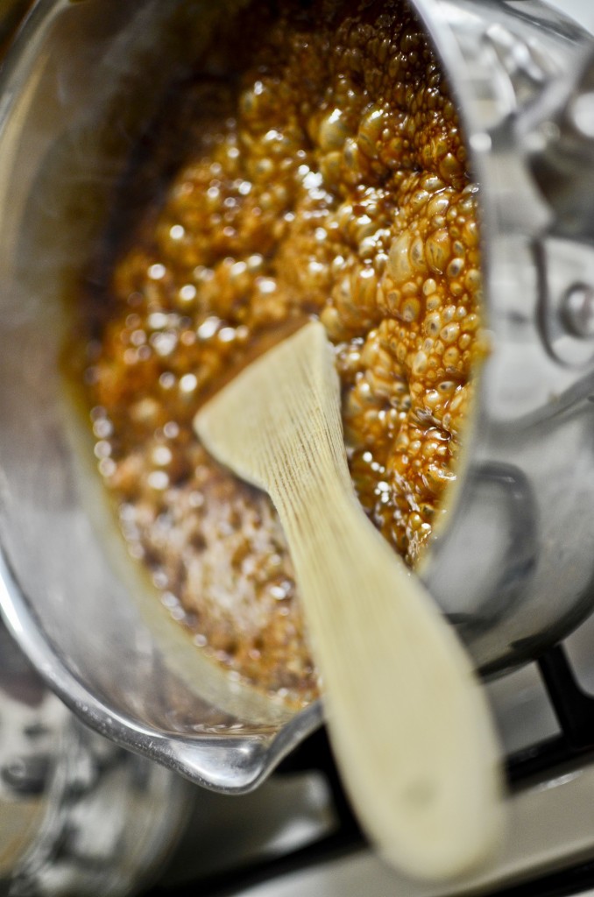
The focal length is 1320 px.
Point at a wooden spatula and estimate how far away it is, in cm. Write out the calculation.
Position in the image: (365, 623)
Edges: (262, 358), (464, 869)
Size in pixels = √((464 - 262)² + (869 - 358)²) = 549 px
Physical size ≈ 20.0 cm
Depth = focal length · physical size / size in pixels = 1320 · 20.0 / 549 = 48.1 cm
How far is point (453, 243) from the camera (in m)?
0.621
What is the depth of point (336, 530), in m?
0.561
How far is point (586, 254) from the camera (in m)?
0.477
